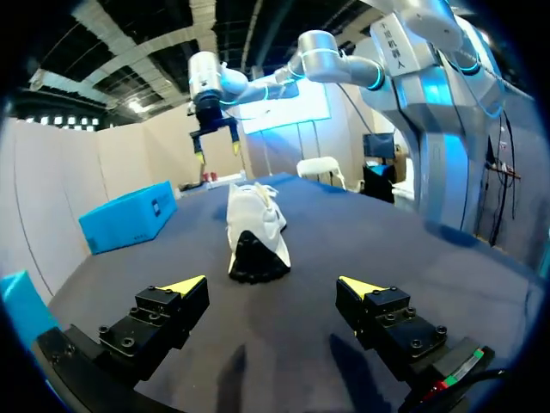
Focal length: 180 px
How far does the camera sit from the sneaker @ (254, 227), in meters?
About 0.219 meters.
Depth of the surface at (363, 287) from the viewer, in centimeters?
About 8.2 centimeters.
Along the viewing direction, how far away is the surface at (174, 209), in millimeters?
About 732 millimeters.
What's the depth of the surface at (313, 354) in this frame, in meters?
About 0.124 meters.
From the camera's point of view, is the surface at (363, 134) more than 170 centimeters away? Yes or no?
Yes.
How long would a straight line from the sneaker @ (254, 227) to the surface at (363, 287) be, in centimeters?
About 15.5 centimeters.
